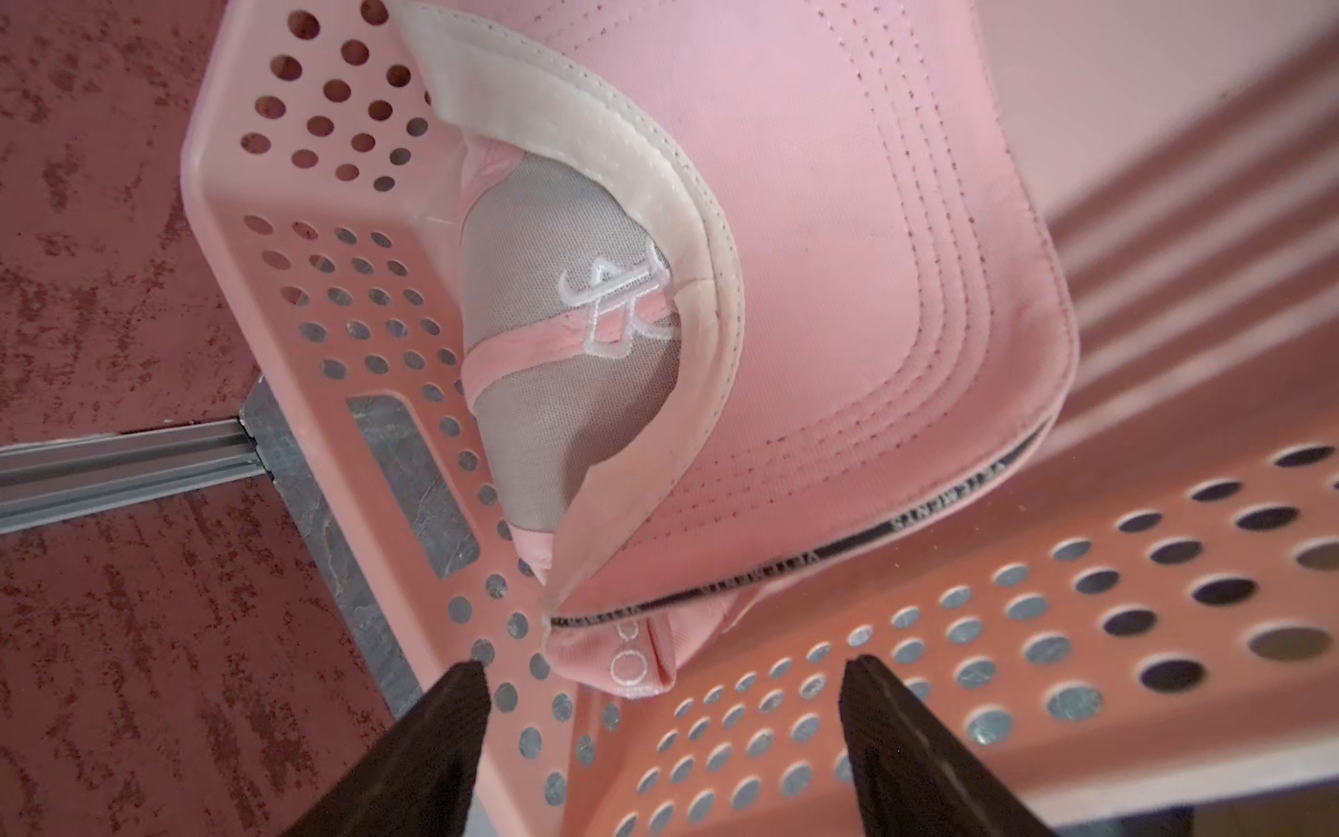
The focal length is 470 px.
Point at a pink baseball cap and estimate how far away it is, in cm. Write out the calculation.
Location: (774, 338)
Endpoints: (464, 358), (1051, 247)
Size in pixels = sqrt((1051 - 464)^2 + (358 - 247)^2) = 597 px
True size: about 17.2 cm
Depth = focal length * true size / size in pixels = 470 * 17.2 / 597 = 13.5 cm
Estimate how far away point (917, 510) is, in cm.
9.5
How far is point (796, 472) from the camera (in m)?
0.112
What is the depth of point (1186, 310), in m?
0.117
